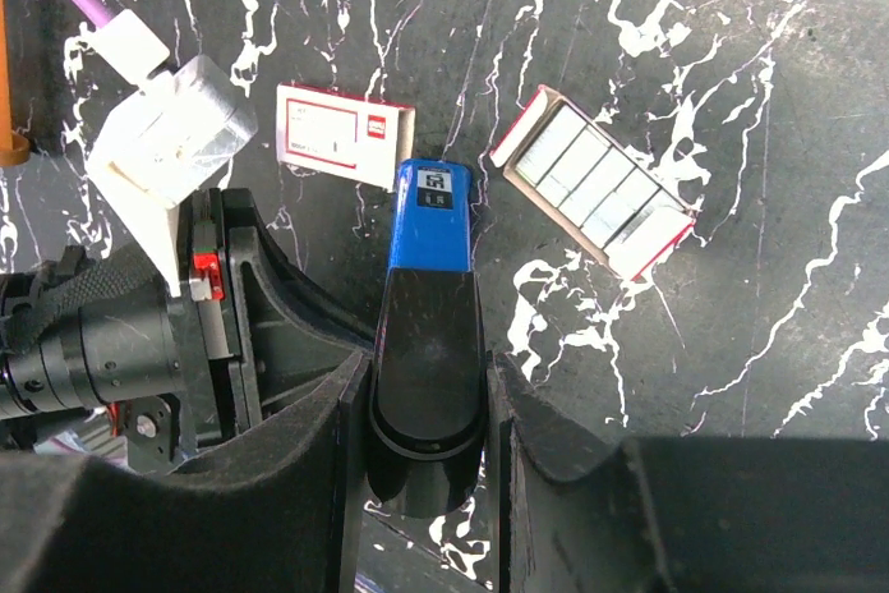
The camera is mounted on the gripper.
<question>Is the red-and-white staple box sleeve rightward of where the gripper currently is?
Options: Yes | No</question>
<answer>No</answer>
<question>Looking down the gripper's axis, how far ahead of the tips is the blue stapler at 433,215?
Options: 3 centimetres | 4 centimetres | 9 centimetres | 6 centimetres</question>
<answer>6 centimetres</answer>
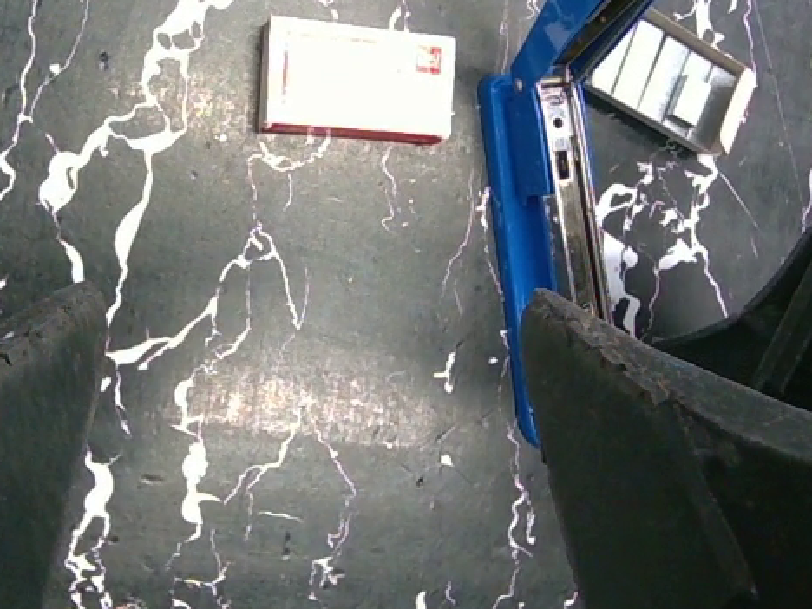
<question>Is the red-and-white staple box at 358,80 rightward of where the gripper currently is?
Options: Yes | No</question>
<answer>Yes</answer>
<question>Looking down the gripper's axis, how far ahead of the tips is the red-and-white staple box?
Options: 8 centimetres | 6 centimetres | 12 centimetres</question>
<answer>12 centimetres</answer>
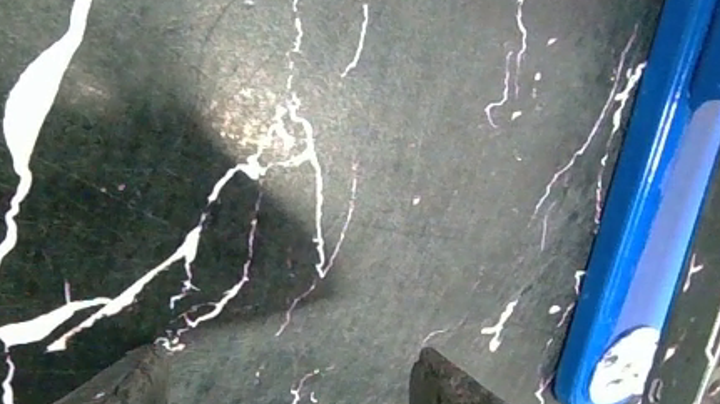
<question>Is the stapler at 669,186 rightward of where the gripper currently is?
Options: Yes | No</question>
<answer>Yes</answer>
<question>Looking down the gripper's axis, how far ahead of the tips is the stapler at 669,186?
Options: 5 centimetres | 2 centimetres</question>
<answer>5 centimetres</answer>
